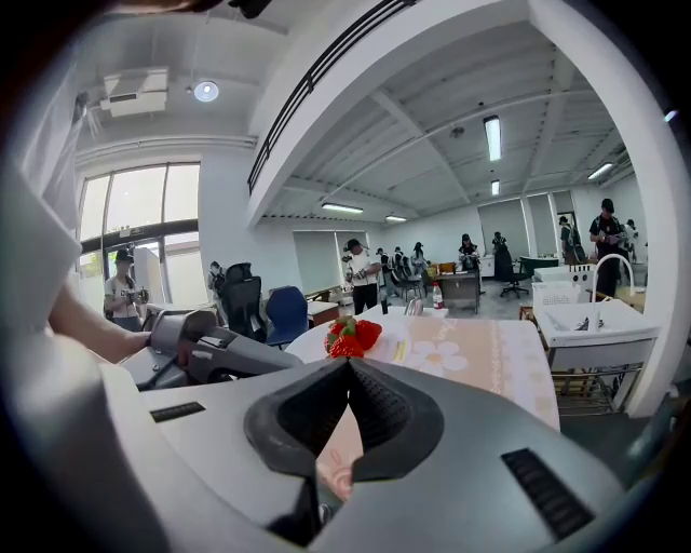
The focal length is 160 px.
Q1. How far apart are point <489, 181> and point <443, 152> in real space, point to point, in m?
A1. Looks like 2.246 m.

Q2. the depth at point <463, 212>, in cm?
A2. About 432.0 cm from the camera.

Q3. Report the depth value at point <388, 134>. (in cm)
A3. Maybe 177.3 cm.

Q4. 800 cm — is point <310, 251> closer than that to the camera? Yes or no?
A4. yes

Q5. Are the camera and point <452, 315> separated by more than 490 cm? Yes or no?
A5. no

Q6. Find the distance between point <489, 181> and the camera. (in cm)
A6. Around 308.6 cm.

